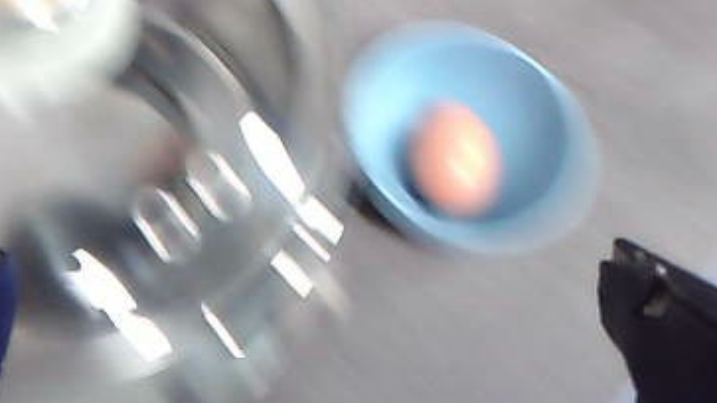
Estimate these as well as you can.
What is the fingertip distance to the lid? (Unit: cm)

19.8

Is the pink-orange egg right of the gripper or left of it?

right

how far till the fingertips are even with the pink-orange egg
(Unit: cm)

29.9

